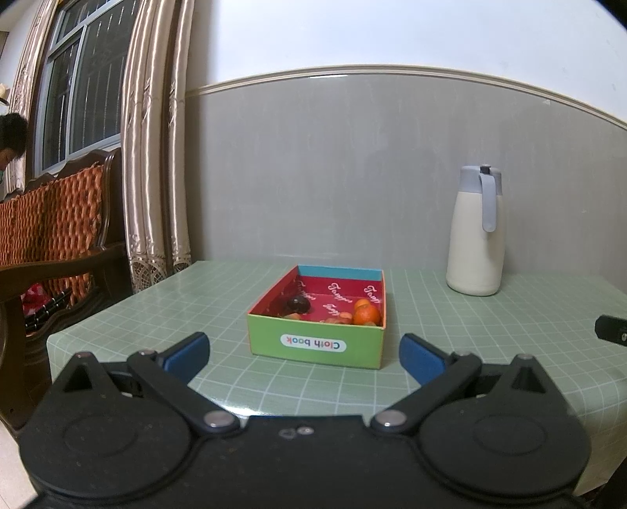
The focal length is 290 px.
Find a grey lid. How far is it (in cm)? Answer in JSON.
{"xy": [469, 177], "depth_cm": 49.8}
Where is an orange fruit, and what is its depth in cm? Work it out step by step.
Position in the image: (366, 313)
Opposite edges: (353, 314), (380, 314)
Span in the image = 380 - 353 = 27 px
Actual span: about 3.8 cm
Depth = focal length * actual span / span in the image = 290 * 3.8 / 27 = 40.8 cm
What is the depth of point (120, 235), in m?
0.789
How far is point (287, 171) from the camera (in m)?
0.756
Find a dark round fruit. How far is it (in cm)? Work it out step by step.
Position in the image: (299, 304)
Opposite edges: (287, 300), (310, 307)
Span in the image = sqrt((310 - 287)^2 + (307 - 300)^2) = 24 px
Actual span: about 3.8 cm
Depth = focal length * actual span / span in the image = 290 * 3.8 / 24 = 45.9 cm
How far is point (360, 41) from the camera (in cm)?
63.0
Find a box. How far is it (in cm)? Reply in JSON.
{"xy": [332, 290], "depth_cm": 55.2}
